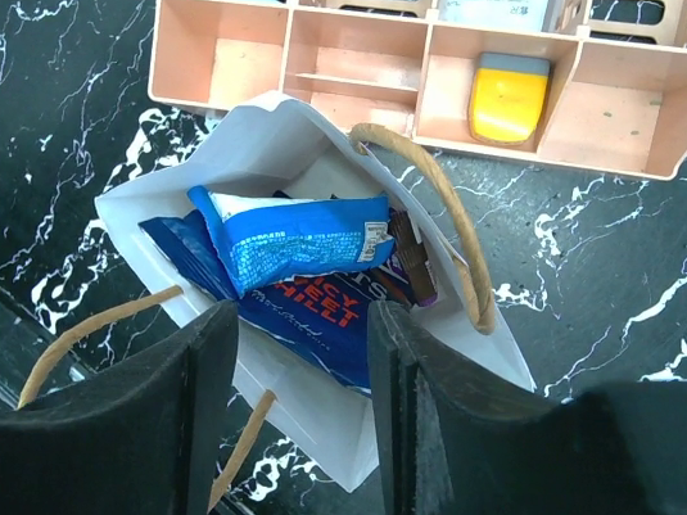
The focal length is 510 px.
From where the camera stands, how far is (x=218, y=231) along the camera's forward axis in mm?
226

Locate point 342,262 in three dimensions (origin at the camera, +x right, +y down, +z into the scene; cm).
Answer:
(-0.1, 0.3, 25.9)

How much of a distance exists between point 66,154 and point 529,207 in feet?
1.22

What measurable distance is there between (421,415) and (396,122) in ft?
0.99

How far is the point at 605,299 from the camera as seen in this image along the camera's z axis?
1.206ft

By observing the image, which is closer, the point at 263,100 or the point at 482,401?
the point at 482,401

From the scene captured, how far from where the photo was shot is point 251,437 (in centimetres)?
17.3

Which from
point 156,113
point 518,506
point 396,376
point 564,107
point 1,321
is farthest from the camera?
point 1,321

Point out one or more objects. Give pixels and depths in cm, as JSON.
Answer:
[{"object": "dark blue crisp bag", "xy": [319, 312], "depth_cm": 26.0}, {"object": "purple wrapper", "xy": [414, 266], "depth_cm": 29.3}, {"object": "blue-white bar", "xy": [292, 238], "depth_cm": 23.5}]

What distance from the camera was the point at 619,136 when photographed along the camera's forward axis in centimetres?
34.9

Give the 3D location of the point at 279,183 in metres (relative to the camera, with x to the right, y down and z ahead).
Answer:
(-0.045, -0.052, 0.351)

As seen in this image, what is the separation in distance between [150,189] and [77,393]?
144 mm

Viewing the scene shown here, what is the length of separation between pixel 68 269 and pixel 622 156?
0.44 metres

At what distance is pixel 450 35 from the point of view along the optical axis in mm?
293

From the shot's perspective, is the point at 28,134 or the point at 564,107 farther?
the point at 28,134

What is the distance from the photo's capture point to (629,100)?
13.59 inches

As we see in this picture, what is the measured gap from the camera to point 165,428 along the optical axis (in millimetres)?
80

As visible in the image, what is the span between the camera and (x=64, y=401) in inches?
2.85
